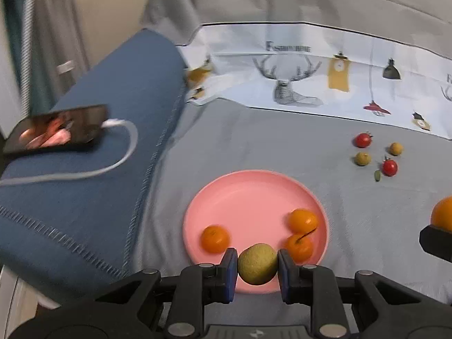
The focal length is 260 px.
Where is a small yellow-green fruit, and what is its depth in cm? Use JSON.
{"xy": [257, 268], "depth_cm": 12.9}
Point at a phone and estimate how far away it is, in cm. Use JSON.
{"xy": [57, 128], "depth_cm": 24.1}
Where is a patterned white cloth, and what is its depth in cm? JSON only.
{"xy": [335, 78], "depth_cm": 64.9}
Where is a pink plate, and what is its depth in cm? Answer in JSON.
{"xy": [245, 199], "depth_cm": 39.4}
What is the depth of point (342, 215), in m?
0.395
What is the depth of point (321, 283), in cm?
9.0
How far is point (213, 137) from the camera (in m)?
0.487
